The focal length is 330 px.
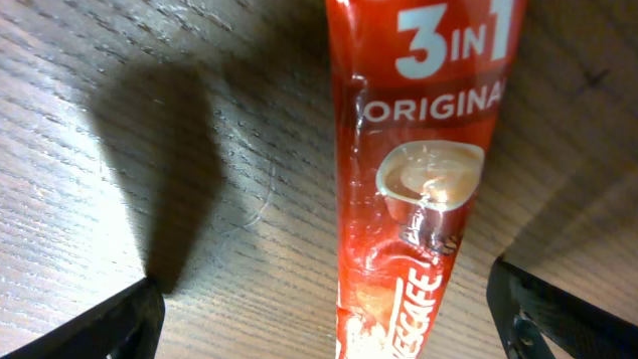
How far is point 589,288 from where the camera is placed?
0.102 metres

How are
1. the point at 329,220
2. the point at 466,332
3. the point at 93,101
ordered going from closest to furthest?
the point at 93,101, the point at 329,220, the point at 466,332

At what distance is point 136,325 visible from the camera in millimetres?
81

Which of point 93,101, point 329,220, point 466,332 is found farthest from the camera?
point 466,332

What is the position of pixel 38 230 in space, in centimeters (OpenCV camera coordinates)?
(-7.1, 1.3, 8.1)

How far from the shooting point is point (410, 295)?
0.249ft

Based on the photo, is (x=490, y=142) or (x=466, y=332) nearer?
(x=490, y=142)

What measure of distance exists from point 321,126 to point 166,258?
5.8 centimetres

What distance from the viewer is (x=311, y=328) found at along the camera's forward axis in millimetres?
112

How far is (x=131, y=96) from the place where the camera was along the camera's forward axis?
0.061 meters

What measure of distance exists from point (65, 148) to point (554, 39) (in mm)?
96

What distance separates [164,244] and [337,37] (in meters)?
0.069

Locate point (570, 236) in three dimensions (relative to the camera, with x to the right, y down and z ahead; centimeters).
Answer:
(6.8, 1.5, 8.8)

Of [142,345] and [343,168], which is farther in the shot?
[142,345]

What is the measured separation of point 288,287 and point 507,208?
6.4cm

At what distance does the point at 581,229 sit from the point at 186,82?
0.102 m

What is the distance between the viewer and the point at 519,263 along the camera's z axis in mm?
94

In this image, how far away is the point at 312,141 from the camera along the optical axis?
0.223ft

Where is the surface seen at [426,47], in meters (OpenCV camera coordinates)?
(0.015, -0.019, 0.047)

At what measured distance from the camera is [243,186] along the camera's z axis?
0.244 ft

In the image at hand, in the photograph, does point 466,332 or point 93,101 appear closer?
point 93,101

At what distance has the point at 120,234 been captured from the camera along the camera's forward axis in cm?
8.3
